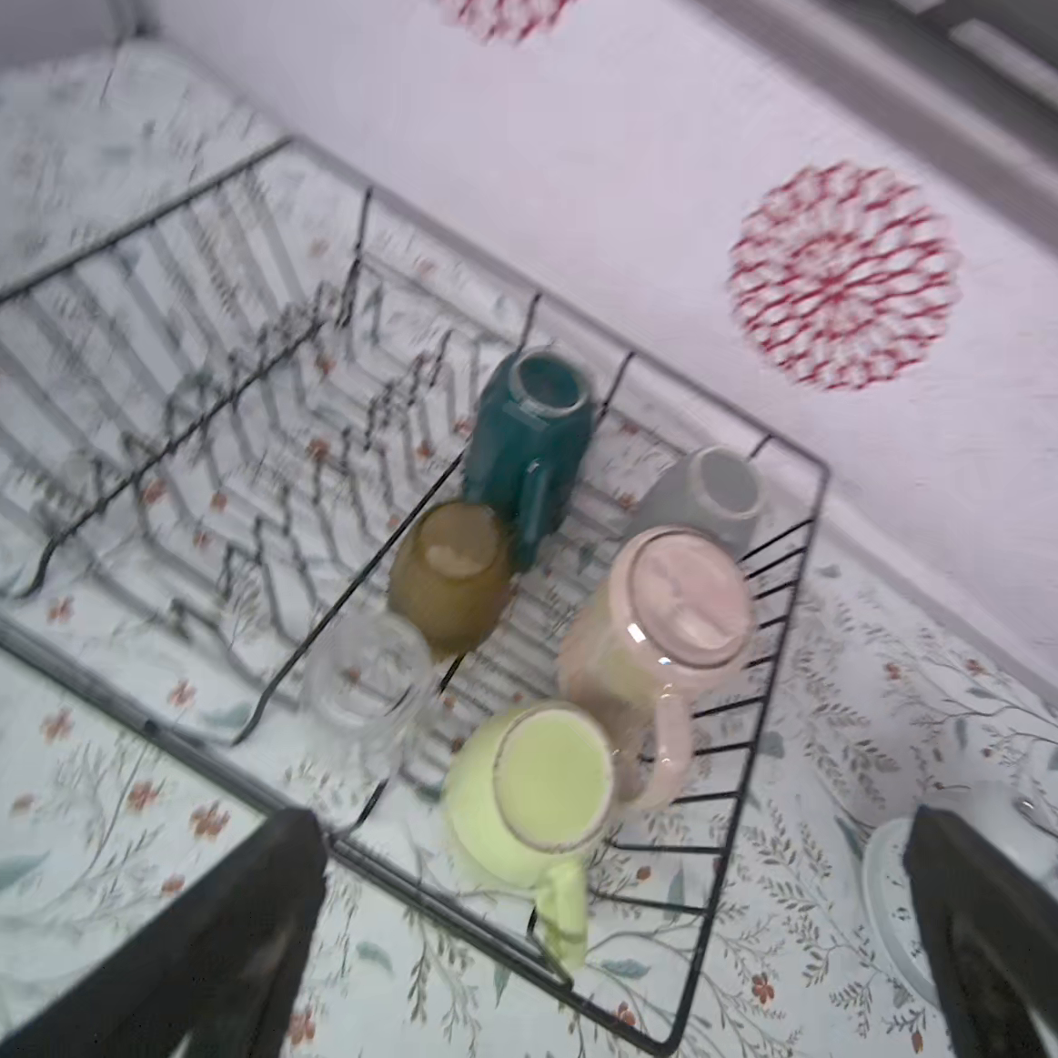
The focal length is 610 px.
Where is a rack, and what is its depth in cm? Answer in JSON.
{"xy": [143, 464], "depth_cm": 42.2}
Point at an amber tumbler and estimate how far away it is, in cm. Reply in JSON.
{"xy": [452, 563], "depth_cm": 33.9}
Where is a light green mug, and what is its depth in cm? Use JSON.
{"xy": [530, 775], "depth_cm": 27.9}
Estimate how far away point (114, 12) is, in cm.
61.3
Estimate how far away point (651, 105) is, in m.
0.463
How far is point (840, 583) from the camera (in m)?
0.567
